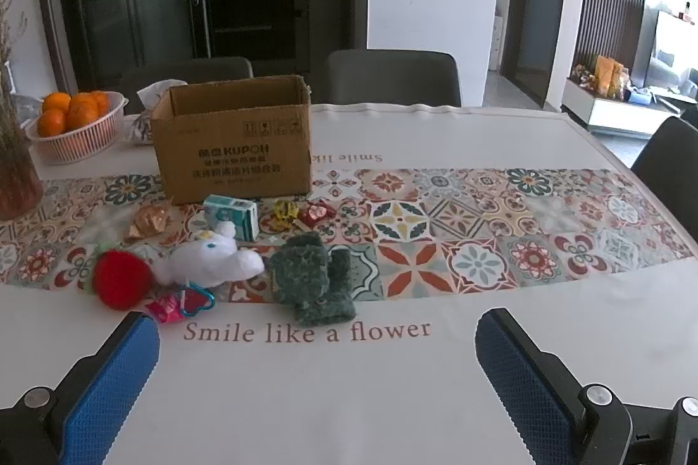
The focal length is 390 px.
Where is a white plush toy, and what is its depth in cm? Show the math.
Pixel: (209, 260)
Endpoints: (193, 241), (218, 285)
Size in the image = sqrt((218 - 193)**2 + (285 - 241)**2) = 51 px
True size ~ 5.7 cm
Distance from the camera = focal length * true size / size in the image = 390 * 5.7 / 51 = 43.6 cm
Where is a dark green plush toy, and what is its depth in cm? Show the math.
Pixel: (311, 280)
Endpoints: (275, 285), (349, 273)
Size in the image = sqrt((349 - 275)**2 + (285 - 273)**2) = 75 px
True size ~ 8.9 cm
Distance from the camera = focal length * true size / size in the image = 390 * 8.9 / 75 = 46.3 cm
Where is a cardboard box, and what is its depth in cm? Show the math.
Pixel: (238, 138)
Endpoints: (154, 146), (309, 133)
Size in the image = sqrt((309 - 154)**2 + (146 - 133)**2) = 156 px
True size ~ 23.1 cm
Distance from the camera = focal length * true size / size in the image = 390 * 23.1 / 156 = 57.8 cm
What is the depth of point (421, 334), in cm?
40.9
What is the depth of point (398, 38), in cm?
161.5
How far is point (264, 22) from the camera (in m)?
1.826
